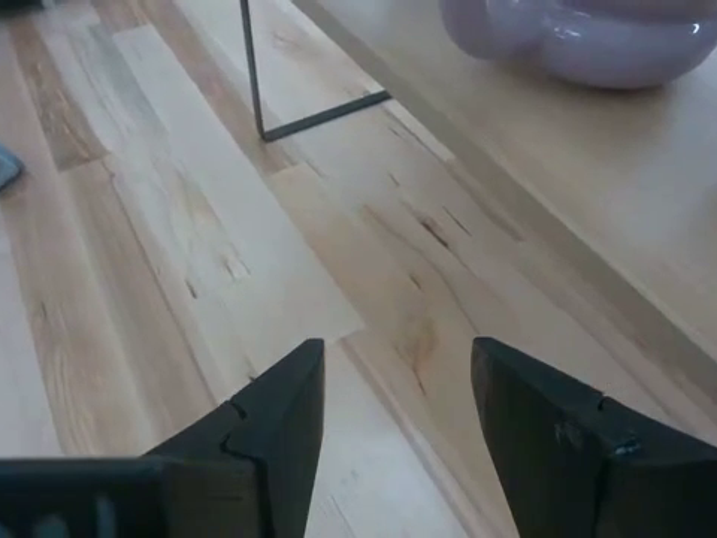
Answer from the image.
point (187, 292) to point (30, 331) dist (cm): 9.4
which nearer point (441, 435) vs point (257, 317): point (441, 435)
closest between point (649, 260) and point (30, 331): point (649, 260)
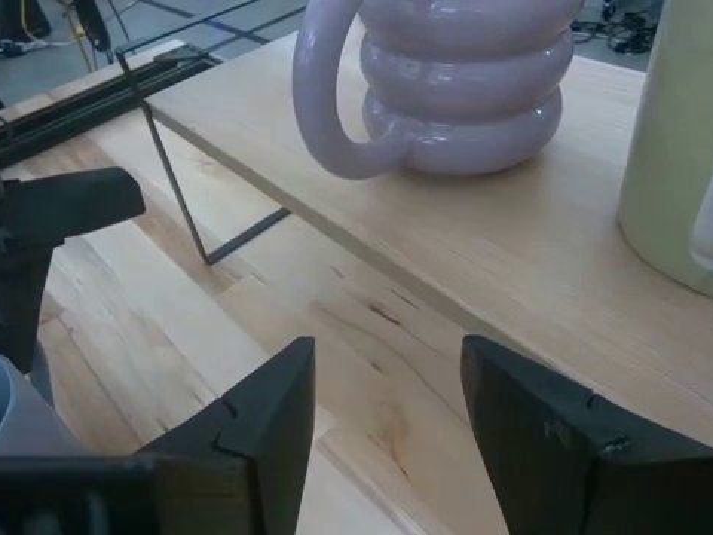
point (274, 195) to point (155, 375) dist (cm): 18.1
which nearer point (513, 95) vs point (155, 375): point (513, 95)
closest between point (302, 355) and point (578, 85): point (302, 355)
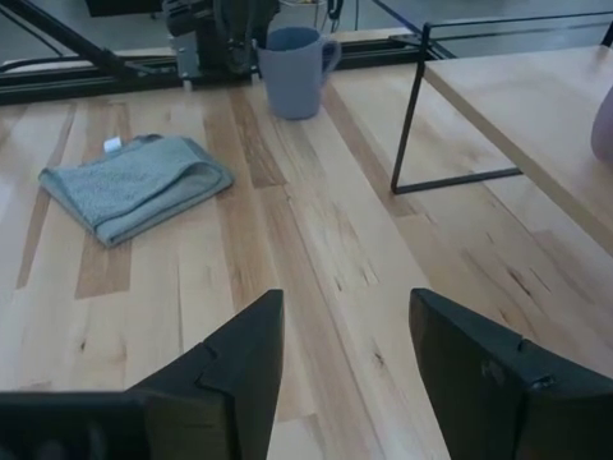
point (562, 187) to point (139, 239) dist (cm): 36.1
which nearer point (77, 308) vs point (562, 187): point (562, 187)
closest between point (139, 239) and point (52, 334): point (52, 334)
